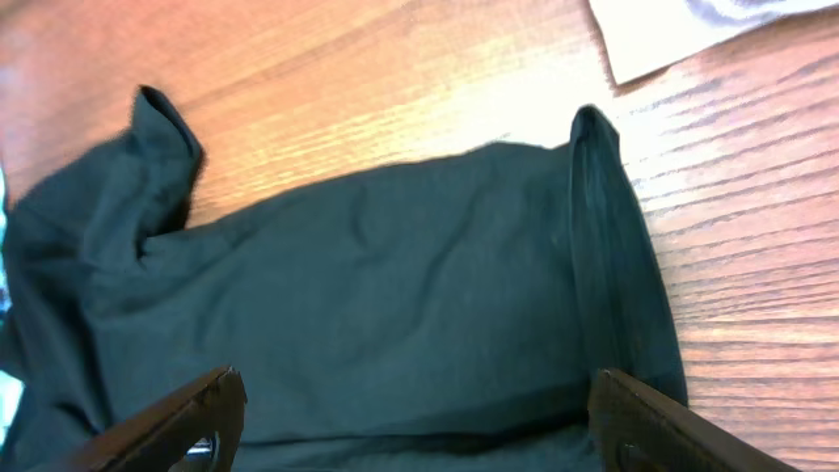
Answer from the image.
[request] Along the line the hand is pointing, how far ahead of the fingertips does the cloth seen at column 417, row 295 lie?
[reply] 158 millimetres
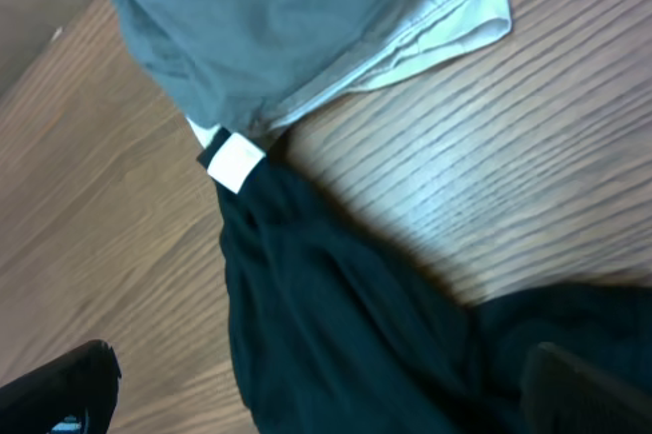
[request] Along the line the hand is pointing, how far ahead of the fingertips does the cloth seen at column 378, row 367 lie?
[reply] 148 millimetres
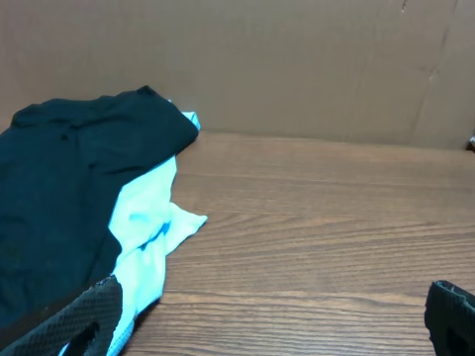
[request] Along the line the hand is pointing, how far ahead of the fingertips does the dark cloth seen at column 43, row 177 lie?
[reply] 244 millimetres
